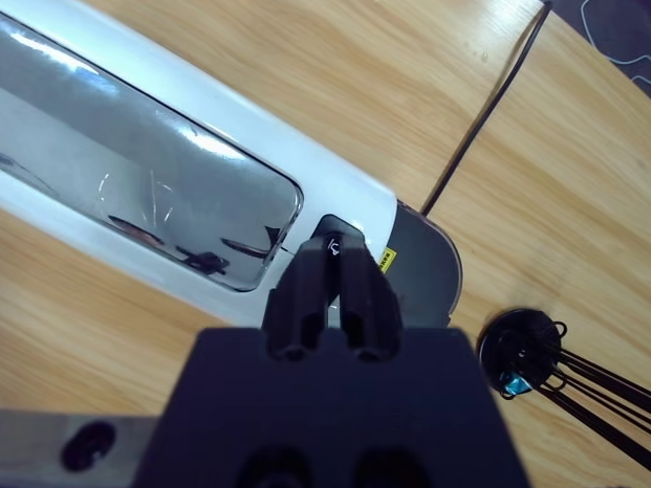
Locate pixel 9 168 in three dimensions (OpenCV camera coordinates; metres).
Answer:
(-0.116, -0.028, 0.114)

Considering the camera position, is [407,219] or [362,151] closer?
[407,219]

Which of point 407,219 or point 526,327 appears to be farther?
point 526,327

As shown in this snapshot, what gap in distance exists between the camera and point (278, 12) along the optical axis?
0.320 m

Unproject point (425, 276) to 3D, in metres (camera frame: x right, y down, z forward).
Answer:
(0.060, 0.020, 0.184)

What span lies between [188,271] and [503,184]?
359 mm

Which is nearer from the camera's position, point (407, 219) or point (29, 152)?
point (29, 152)

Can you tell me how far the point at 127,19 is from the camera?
0.307 meters

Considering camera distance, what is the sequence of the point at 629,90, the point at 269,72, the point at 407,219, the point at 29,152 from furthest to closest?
the point at 629,90
the point at 269,72
the point at 407,219
the point at 29,152

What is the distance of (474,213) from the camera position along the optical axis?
35.8cm

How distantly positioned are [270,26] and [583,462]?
679mm

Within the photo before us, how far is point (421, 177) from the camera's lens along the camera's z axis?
0.349m

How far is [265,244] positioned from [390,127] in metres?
0.270

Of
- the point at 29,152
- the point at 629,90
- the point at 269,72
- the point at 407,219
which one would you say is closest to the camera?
the point at 29,152

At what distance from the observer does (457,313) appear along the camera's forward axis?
1.207ft

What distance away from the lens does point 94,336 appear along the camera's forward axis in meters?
0.328

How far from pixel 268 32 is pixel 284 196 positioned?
11.04 inches

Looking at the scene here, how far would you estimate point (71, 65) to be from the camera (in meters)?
0.113

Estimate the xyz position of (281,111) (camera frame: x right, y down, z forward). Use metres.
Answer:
(-0.045, -0.137, 0.329)

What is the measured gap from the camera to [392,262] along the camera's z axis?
18.2 centimetres

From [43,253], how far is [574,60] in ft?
2.017

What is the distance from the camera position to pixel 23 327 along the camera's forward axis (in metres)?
0.320

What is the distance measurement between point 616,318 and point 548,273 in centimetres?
12.6
